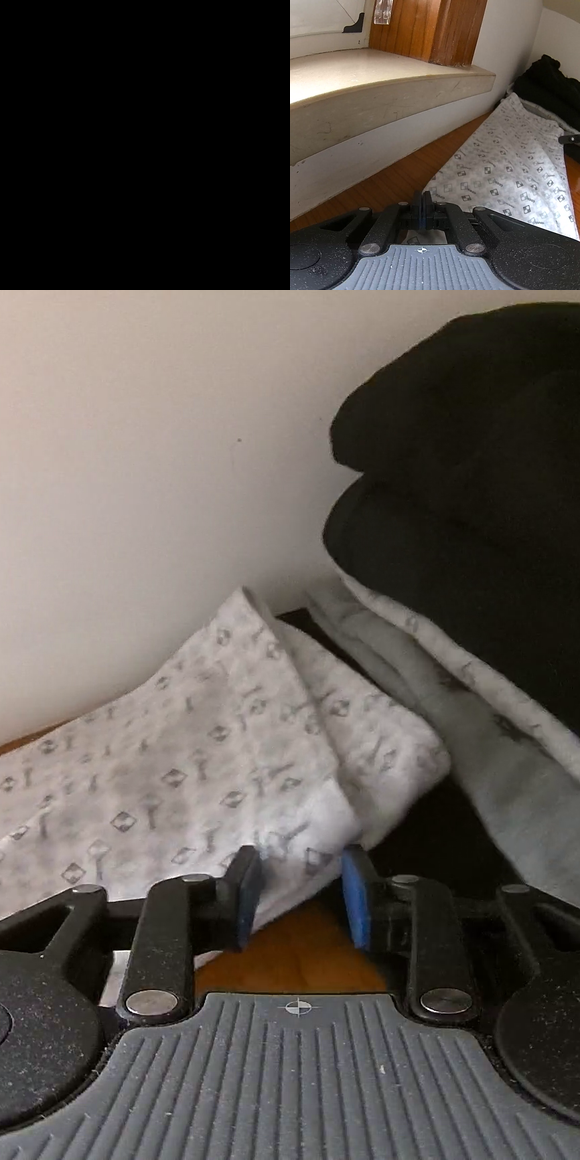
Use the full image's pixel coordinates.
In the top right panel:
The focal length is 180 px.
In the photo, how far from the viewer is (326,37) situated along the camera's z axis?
0.479ft

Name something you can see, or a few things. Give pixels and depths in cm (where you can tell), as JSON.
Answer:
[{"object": "patterned cloth", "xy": [509, 166], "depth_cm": 23.2}, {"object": "window ledge", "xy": [347, 97]}]

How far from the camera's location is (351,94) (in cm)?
7.3

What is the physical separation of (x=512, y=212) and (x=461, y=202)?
0.063 meters

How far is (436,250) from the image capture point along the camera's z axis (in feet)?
0.197

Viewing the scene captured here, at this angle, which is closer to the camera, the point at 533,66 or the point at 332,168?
the point at 332,168

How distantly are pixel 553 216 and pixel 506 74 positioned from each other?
379 mm

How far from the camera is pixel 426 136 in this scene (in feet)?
0.758

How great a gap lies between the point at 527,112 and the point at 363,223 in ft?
1.480

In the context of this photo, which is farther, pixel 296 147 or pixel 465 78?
pixel 465 78

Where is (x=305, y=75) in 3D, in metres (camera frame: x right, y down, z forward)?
(-0.078, -0.044, 0.081)

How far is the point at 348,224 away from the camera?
0.069m

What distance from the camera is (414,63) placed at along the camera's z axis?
140 millimetres

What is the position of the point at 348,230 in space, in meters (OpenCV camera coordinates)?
(-0.038, 0.038, 0.065)

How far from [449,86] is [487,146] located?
155 millimetres

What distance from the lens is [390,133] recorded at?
0.558 feet

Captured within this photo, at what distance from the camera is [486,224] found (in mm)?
77
